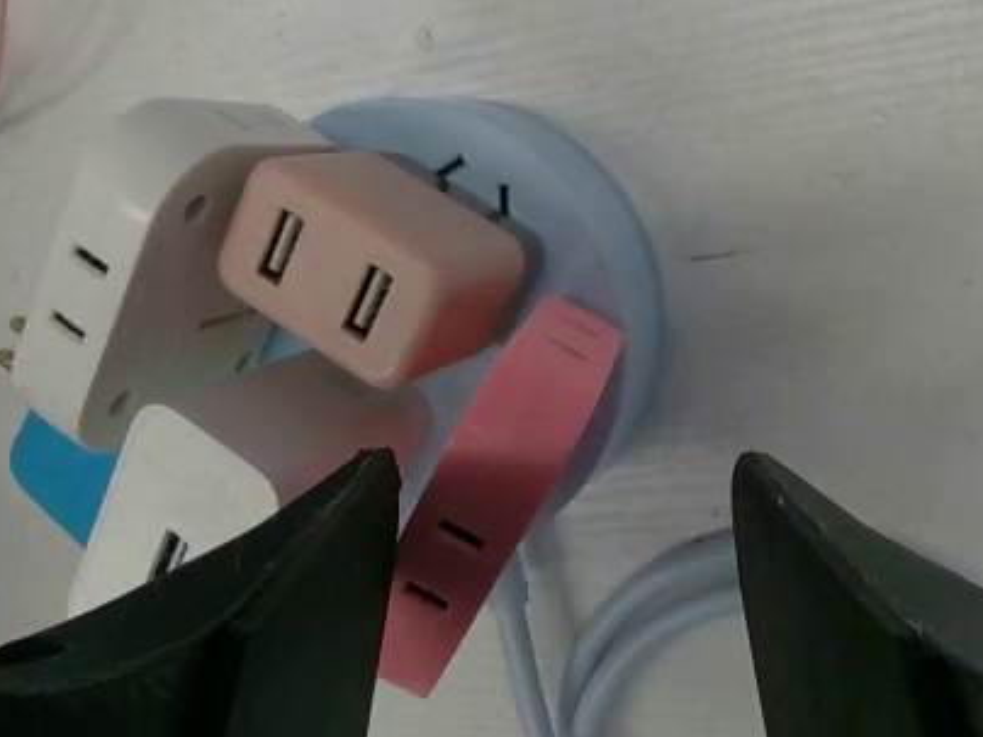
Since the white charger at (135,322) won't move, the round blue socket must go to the left in the image to meet it.
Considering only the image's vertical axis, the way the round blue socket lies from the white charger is up.
